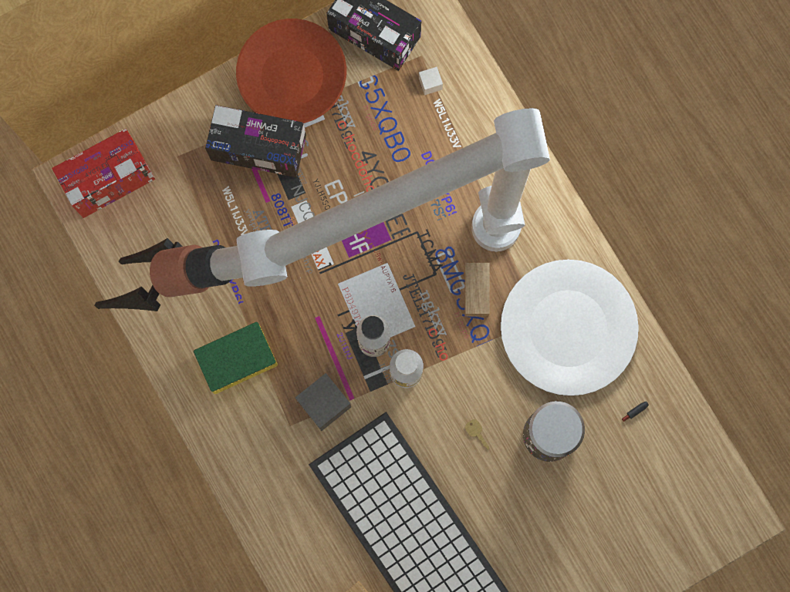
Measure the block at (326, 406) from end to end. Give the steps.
Actual size ≈ 5.7 cm
Edge pixels: (310, 386), (336, 418)
Size in the image = √((336 − 310)² + (418 − 386)²) = 41 px
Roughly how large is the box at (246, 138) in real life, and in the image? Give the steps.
Actual size ≈ 13.3 cm
Edge pixels: (209, 131), (303, 150)
Size in the image = √((303 − 209)² + (150 − 131)²) = 96 px
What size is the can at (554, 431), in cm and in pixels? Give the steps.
Actual size ≈ 8.9 cm
Edge pixels: (531, 454), (576, 410)
Size in the image = √((576 − 531)² + (454 − 410)²) = 63 px
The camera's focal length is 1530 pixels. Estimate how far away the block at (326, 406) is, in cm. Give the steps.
Depth = focal length × actual size ÷ size in the image = 1530 × 5.7 ÷ 41 = 212.7 cm
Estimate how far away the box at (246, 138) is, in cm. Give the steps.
Depth = focal length × actual size ÷ size in the image = 1530 × 13.3 ÷ 96 = 212.0 cm
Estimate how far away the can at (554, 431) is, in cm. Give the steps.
Depth = focal length × actual size ÷ size in the image = 1530 × 8.9 ÷ 63 = 216.1 cm
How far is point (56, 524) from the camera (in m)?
3.032
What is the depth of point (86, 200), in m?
2.119
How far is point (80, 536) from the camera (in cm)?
302.8
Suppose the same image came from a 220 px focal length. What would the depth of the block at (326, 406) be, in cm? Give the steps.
Depth = focal length × actual size ÷ size in the image = 220 × 5.7 ÷ 41 = 30.6 cm
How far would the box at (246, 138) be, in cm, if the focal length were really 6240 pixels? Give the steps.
Depth = focal length × actual size ÷ size in the image = 6240 × 13.3 ÷ 96 = 864.5 cm
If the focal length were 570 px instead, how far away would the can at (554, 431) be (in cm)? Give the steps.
Depth = focal length × actual size ÷ size in the image = 570 × 8.9 ÷ 63 = 80.5 cm
